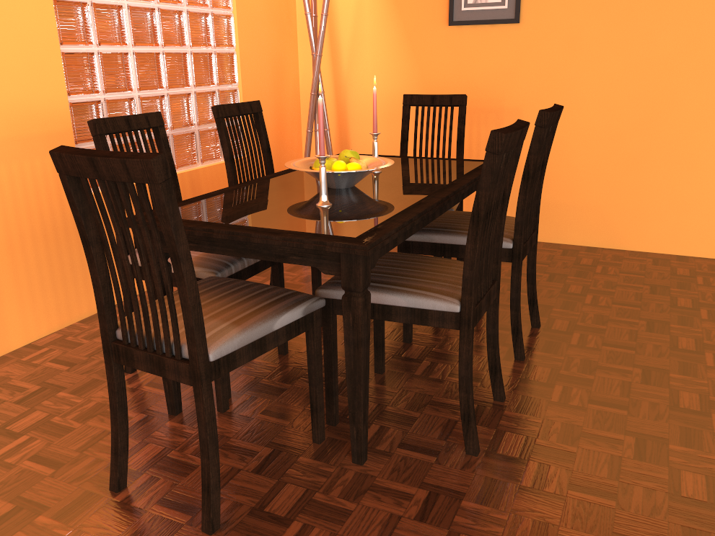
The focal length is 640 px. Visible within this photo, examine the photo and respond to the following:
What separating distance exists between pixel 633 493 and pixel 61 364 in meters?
1.76

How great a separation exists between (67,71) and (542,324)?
77.6 inches

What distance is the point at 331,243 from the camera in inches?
54.4

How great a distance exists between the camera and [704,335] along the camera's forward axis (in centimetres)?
225

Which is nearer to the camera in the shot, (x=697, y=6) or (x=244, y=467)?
(x=244, y=467)

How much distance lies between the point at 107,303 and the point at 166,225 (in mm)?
322

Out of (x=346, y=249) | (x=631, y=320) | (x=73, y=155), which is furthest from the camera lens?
(x=631, y=320)

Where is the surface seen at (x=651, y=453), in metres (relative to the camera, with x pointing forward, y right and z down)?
(1.59, 0.73, 0.46)

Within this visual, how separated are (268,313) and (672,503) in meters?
0.99

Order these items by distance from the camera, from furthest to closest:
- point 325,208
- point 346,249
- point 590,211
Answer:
point 590,211 → point 325,208 → point 346,249

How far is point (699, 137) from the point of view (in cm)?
297

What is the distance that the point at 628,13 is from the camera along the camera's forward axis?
2.95 metres

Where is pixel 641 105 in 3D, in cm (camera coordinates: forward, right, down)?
(304, 135, -77)

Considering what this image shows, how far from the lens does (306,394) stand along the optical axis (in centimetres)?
191

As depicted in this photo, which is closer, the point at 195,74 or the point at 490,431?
the point at 490,431

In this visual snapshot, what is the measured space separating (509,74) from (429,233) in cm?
155

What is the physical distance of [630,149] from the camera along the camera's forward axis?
10.2 ft

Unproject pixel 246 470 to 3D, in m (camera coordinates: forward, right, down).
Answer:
(1.56, -0.27, 0.49)

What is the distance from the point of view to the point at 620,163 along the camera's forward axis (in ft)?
10.3

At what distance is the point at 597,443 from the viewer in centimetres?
164

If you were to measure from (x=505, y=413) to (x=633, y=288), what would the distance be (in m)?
1.25

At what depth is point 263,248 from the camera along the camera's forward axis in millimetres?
1513

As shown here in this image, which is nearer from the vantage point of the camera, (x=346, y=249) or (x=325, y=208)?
(x=346, y=249)
